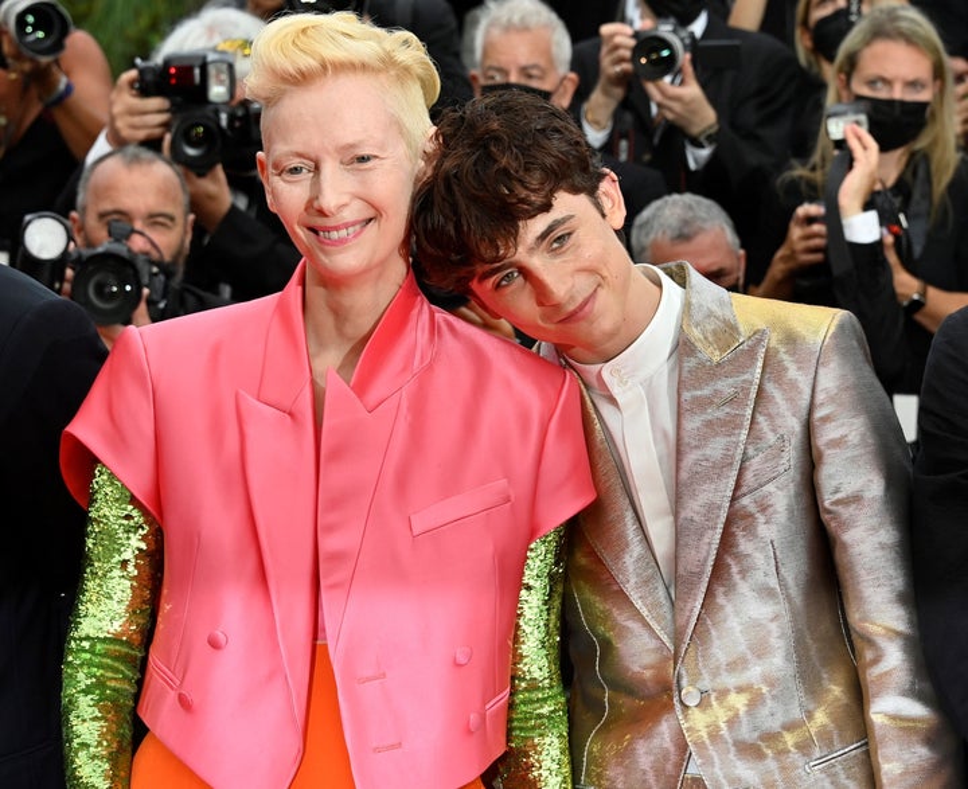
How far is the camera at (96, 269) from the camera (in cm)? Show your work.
Opposite edges: (16, 267), (170, 267)
Real size ≈ 36.1 cm
Apparent size = 170 - 16 = 154 px
Focal length ≈ 1600 px
Distance from the camera = focal length · real size / apparent size = 1600 · 36.1 / 154 = 375.1 cm
